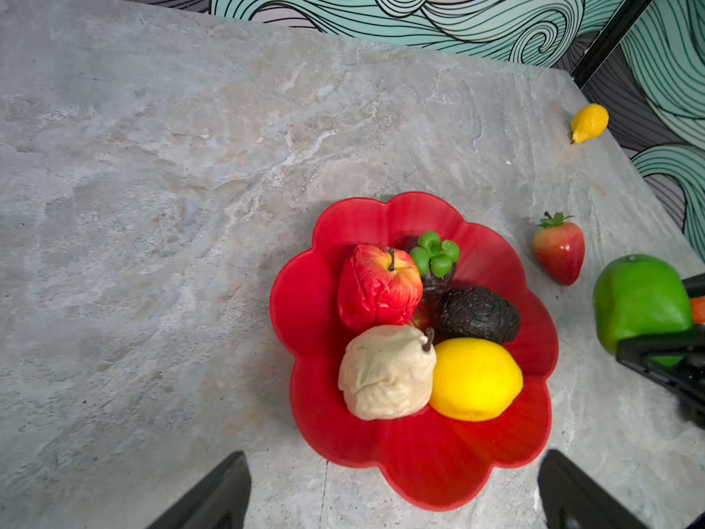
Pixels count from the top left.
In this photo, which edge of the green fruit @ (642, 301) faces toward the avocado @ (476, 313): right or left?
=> left
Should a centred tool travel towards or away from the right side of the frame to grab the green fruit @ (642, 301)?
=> towards
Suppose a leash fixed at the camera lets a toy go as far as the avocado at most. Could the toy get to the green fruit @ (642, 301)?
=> yes
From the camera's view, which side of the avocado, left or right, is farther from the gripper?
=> right
